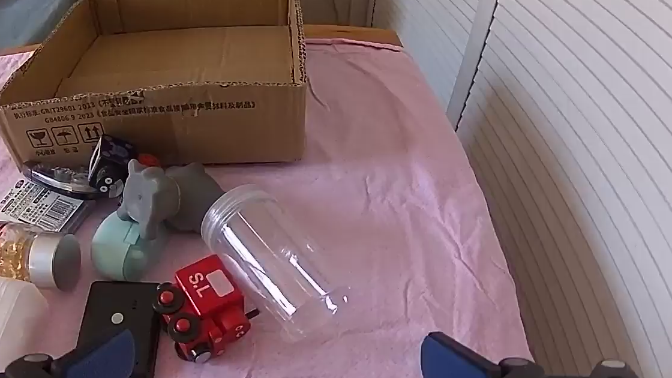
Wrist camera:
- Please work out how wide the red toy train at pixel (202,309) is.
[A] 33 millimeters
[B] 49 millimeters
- [B]
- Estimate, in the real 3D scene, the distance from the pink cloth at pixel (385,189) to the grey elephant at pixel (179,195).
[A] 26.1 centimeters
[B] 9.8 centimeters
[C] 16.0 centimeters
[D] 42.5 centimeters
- [C]
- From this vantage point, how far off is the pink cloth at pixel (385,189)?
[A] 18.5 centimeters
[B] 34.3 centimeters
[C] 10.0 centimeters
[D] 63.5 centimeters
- [B]
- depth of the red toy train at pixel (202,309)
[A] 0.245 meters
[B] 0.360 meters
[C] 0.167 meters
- [A]
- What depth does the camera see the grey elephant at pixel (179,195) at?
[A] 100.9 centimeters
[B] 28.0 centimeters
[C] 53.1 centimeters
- [B]
